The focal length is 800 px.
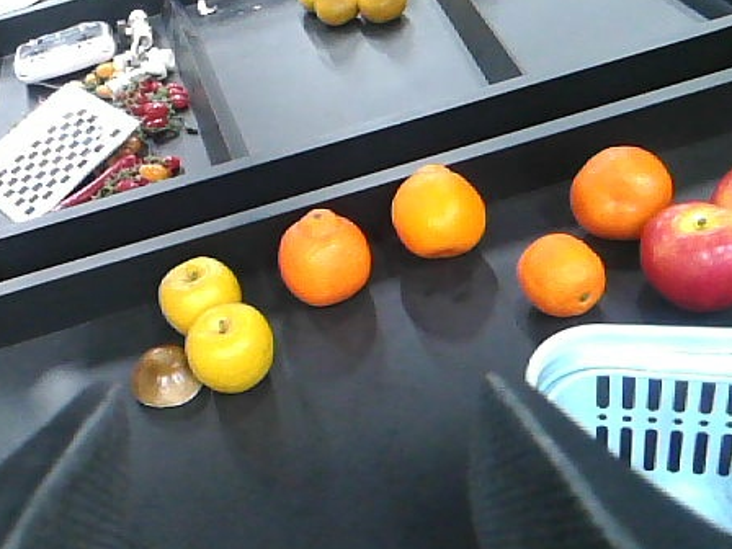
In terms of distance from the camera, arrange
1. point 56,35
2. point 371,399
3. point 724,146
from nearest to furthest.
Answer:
point 371,399 → point 724,146 → point 56,35

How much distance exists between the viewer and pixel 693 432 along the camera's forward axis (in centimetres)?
58.6

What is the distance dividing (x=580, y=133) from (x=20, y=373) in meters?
0.638

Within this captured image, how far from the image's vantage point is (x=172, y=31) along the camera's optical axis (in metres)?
1.338

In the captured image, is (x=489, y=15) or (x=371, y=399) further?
(x=489, y=15)

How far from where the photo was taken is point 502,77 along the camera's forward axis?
3.518 feet

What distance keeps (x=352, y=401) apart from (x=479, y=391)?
11.1 centimetres

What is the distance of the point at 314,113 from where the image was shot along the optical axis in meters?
1.111

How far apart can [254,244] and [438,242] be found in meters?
0.198

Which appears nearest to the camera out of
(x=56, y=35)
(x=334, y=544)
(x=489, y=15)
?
(x=334, y=544)

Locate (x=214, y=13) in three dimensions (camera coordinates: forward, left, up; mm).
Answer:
(1409, 269, 465)

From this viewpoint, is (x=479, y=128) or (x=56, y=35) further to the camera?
(x=56, y=35)

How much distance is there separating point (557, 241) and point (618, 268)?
91mm

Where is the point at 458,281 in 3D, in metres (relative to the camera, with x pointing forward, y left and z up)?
(0.823, -0.092, -0.007)

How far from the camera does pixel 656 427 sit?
59.0cm

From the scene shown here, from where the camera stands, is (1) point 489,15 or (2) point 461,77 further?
(1) point 489,15

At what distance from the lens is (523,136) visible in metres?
0.872

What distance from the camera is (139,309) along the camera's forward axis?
864 millimetres

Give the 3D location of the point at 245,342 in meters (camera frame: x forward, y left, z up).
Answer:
(0.721, 0.107, -0.061)

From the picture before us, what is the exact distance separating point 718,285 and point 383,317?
29.2cm

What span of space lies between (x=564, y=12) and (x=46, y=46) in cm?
82.2

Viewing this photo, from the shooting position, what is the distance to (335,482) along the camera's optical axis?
2.203 ft

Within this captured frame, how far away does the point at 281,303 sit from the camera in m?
0.838
